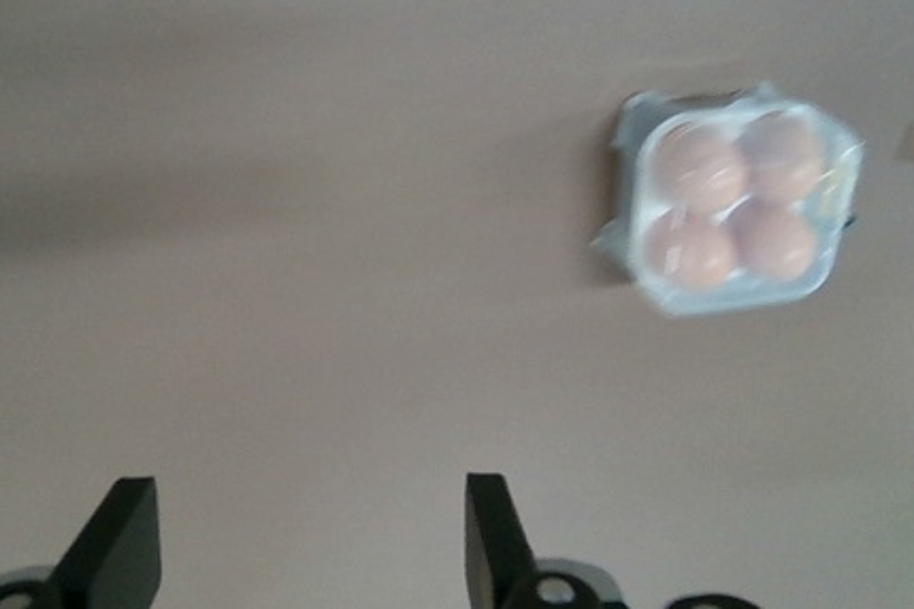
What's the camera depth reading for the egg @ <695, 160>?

About 39.1 centimetres

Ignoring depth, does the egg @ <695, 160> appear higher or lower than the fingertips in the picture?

Higher

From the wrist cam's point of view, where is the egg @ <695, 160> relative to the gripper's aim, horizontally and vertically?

Right 16.7 centimetres, up 6.1 centimetres

